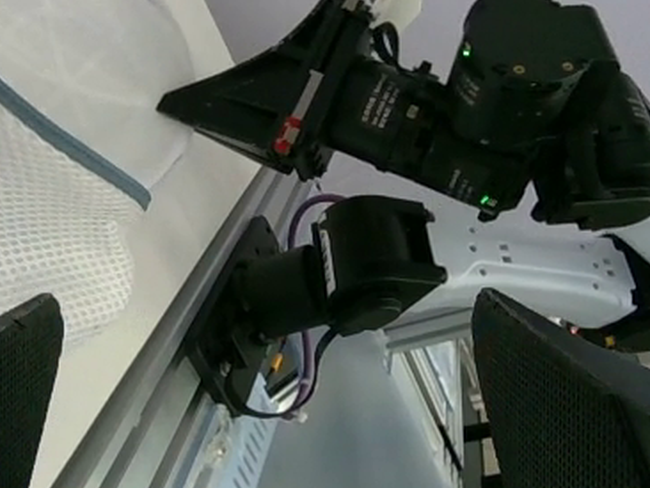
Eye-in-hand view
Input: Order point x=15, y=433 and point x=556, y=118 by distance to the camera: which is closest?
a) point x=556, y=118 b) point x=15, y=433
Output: b
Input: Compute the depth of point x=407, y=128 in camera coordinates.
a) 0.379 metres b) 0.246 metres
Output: a
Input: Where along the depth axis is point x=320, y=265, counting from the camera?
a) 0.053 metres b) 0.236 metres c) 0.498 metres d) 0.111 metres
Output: c
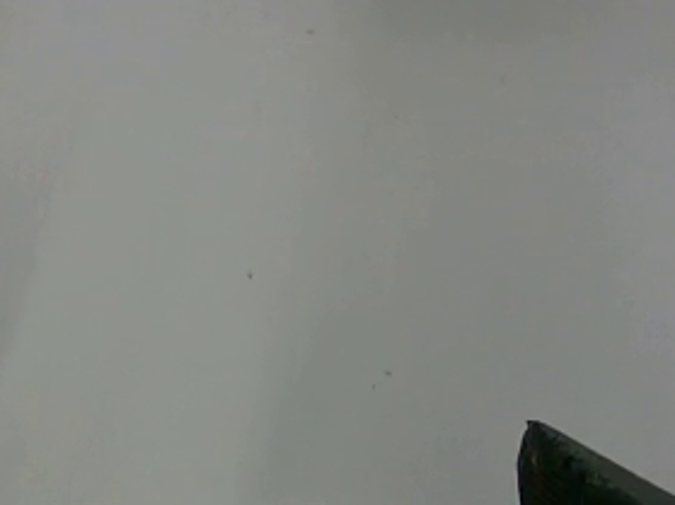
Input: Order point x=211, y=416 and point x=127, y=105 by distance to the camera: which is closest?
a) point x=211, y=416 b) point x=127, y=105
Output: a
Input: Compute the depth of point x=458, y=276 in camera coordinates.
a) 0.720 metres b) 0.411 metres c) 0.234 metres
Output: b
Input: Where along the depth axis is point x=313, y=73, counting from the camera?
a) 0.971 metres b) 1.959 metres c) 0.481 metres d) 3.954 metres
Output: c
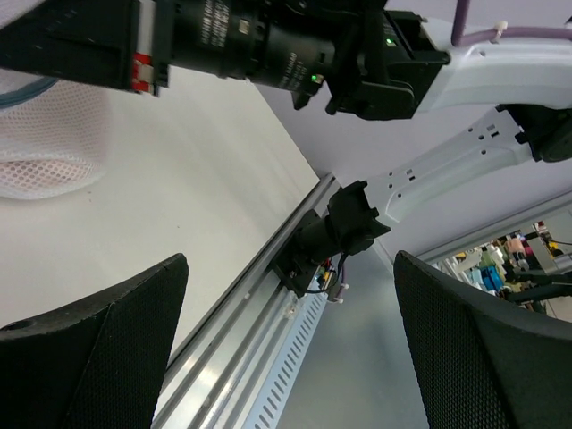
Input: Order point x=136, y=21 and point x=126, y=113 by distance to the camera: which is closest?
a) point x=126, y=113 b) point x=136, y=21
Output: b
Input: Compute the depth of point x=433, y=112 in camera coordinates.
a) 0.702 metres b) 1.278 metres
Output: a
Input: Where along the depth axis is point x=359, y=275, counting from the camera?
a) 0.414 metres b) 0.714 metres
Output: b
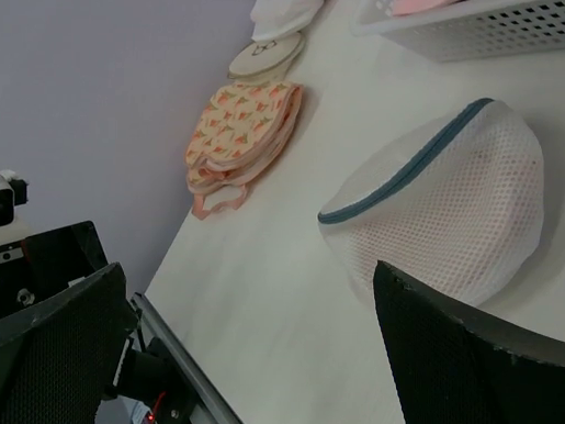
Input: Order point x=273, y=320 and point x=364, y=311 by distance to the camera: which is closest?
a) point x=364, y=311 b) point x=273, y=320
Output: a
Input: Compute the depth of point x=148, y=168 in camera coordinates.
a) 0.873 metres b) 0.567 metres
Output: a
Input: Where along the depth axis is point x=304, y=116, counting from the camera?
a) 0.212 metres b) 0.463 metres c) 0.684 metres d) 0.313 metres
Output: c
